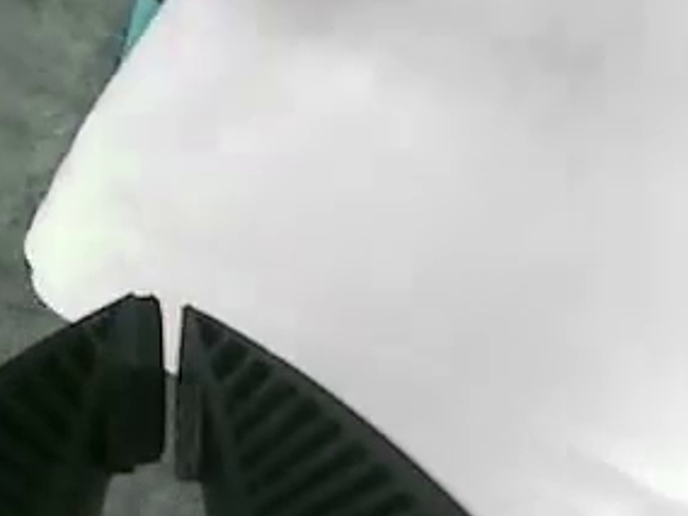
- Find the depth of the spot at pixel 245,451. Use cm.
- That's 10.7 cm.
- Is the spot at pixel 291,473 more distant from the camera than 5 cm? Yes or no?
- Yes.
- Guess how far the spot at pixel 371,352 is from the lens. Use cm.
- 19.5 cm from the camera.
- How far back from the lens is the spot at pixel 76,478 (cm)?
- 10.3 cm from the camera.
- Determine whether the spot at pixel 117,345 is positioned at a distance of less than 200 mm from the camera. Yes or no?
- Yes.
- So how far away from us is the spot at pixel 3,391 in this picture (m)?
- Looks like 0.110 m.
